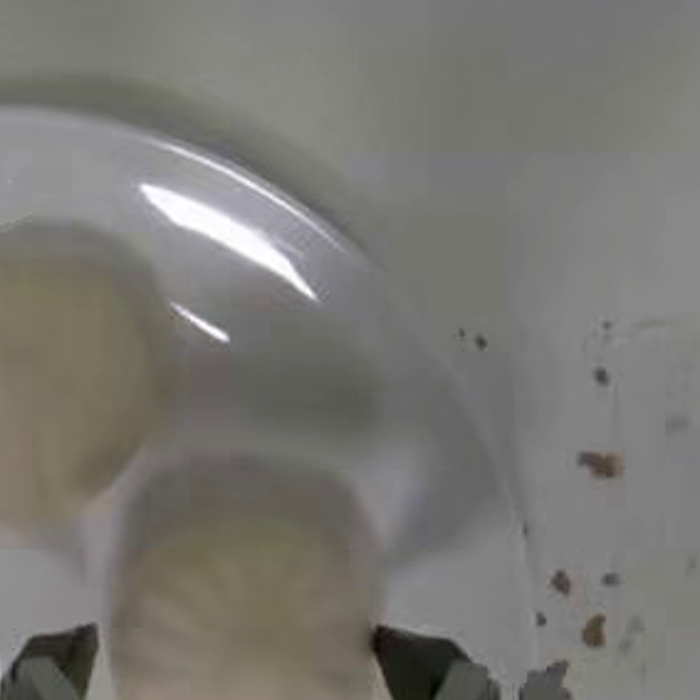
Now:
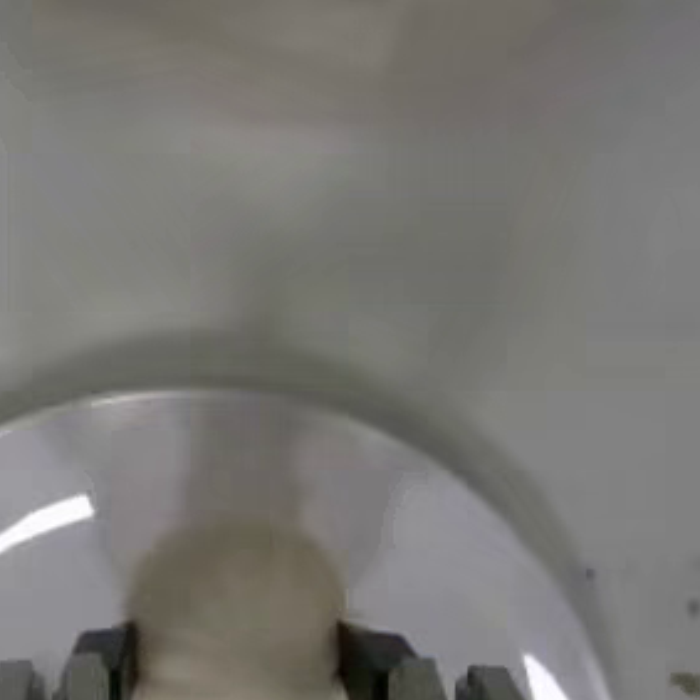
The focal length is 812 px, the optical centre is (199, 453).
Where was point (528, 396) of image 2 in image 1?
[392, 136]
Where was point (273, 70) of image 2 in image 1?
out of view
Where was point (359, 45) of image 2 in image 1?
out of view
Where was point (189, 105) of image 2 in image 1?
out of view
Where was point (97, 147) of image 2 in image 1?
out of view
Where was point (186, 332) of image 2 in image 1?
out of view
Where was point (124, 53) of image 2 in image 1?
out of view
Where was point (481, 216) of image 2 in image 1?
out of view
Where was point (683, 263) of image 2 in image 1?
out of view
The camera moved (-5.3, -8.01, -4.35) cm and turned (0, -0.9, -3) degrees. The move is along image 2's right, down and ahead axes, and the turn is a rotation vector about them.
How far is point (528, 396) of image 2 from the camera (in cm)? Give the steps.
Match in image 1: (392, 136)
Lens distortion: small
Without the rotation = (392, 136) rotated by (0, 0.9, 3) degrees = (422, 146)
Shift in y = 146 - 396 = -250 px
Pixels from centre = 146 - 453 = -307 px
Depth = (focal length * move down - pixels from centre * move ahead) / shift = (812 * (-8.01) - (-307) * (-4.35)) / (-250) = (-6504.12 - 1335.45) / (-250) = -7839.57 / (-250) = 31.4 cm
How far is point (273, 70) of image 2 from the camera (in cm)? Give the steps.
Match in image 1: out of view, so can't triangulate
Depth ≈ 30.3 cm
